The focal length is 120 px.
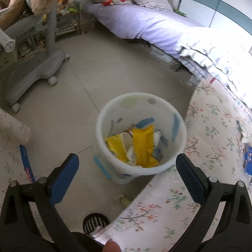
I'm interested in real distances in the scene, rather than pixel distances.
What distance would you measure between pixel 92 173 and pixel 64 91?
1.621ft

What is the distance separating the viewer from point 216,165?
0.196 metres

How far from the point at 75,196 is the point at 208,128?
20.65 inches

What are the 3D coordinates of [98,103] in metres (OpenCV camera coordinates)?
(-0.147, -0.122, 0.616)

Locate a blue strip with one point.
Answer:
(26, 162)

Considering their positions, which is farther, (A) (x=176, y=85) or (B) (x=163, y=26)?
(A) (x=176, y=85)

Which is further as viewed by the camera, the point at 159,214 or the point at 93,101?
the point at 93,101

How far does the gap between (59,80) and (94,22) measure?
3.799 ft

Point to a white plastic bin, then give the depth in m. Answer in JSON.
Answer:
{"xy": [142, 108], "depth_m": 0.309}

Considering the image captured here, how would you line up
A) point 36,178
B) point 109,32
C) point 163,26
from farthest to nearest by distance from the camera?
point 109,32, point 163,26, point 36,178

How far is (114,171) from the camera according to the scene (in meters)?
0.352

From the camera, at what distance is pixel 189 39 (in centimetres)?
36.6

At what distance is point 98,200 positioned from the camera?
15.97 inches

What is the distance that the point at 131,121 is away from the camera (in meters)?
0.354

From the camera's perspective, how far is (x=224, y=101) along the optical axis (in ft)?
0.958

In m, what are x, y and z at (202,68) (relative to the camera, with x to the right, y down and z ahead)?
(0.351, -0.259, 0.421)

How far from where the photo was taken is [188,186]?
0.255ft

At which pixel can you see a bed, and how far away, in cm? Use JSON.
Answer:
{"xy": [151, 25], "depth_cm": 52.5}

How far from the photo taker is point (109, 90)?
665mm

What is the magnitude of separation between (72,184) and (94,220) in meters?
0.176
